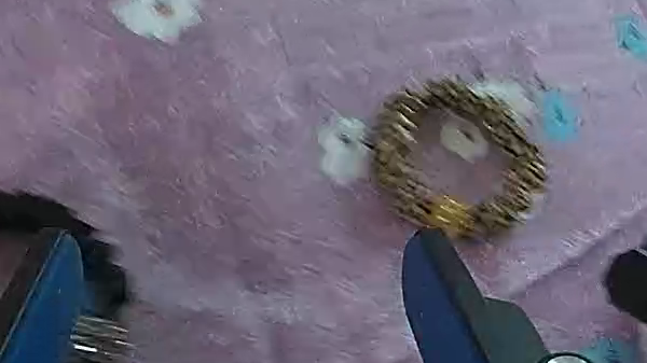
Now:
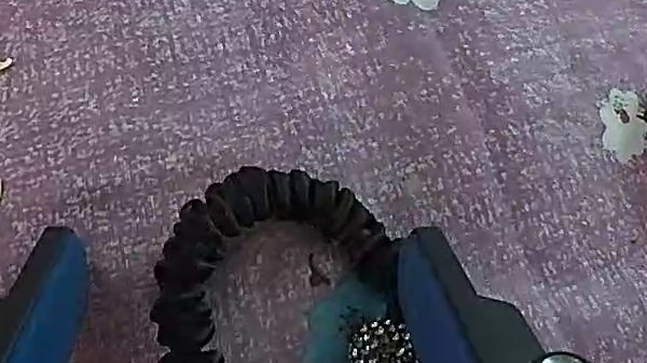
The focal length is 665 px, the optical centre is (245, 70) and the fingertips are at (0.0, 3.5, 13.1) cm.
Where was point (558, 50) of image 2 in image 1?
[284, 80]
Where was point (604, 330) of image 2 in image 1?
[304, 332]
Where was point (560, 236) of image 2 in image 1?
[267, 248]
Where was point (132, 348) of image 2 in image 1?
out of view
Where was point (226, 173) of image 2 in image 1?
out of view
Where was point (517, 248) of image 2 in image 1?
[223, 257]
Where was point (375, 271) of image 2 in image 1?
[95, 275]
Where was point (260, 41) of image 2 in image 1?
[13, 71]
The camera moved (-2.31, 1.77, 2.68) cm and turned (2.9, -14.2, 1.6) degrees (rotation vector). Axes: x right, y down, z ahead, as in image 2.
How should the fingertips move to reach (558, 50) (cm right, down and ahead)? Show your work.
Match in image 1: (284, 80)
Lens distortion: too large to triangulate
Estimated depth ≈ 16.7 cm
Right of the camera ≈ 8.5 cm
Down from the camera ≈ -0.6 cm
From the fingertips = (right, down, depth) - fingertips = (8.5, -0.6, 16.7) - (0.0, 3.5, 13.1) = (8.5, -4.1, 3.6) cm
If I closed now, would that point be between the fingertips? no
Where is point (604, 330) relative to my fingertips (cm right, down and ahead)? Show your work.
Match in image 1: (304, 332)
Lens distortion: too large to triangulate
Estimated depth ≈ 12.5 cm
Right of the camera ≈ 8.0 cm
Down from the camera ≈ 5.8 cm
From the fingertips = (right, down, depth) - fingertips = (8.0, 5.8, 12.5) - (0.0, 3.5, 13.1) = (8.0, 2.3, -0.6) cm
If I closed now, would that point be between the fingertips? no
